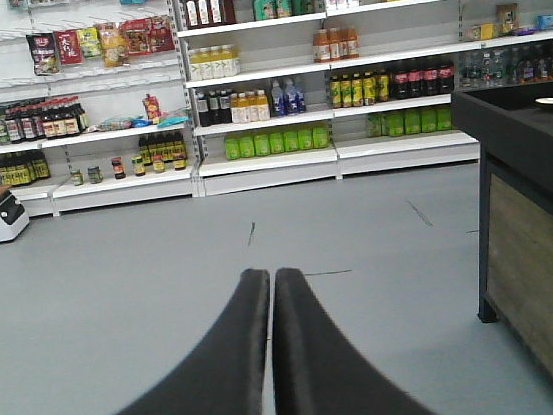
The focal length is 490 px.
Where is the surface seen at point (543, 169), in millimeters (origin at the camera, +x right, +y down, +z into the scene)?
(532, -77, 997)

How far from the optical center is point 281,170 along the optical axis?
3.10 meters

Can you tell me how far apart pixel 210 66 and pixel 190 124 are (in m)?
0.48

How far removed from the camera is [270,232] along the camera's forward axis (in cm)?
249.5

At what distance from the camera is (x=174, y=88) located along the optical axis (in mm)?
3297

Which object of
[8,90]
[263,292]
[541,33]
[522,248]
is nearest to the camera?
[263,292]

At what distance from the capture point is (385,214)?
2523 mm

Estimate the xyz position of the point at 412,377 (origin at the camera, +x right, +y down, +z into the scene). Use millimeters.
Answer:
(383, 480, 1436)

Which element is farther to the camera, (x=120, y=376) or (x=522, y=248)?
(x=120, y=376)

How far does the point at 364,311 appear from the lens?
5.764 feet

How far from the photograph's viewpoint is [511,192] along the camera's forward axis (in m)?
1.30

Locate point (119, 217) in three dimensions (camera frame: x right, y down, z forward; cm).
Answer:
(-94.3, 6.0, 297.1)

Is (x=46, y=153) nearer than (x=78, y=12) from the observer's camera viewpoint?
No

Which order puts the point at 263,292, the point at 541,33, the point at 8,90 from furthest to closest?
the point at 8,90
the point at 541,33
the point at 263,292

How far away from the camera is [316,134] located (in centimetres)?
322.0

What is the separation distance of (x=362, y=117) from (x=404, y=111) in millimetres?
292

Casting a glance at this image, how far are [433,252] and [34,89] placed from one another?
2.74 metres

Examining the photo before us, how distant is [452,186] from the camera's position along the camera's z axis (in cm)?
276.7

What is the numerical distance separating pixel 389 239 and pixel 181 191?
4.732 ft

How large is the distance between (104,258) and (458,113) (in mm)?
1792

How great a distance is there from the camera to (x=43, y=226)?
3.01 m

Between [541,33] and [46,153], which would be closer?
[541,33]

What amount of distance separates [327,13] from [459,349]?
6.840 ft
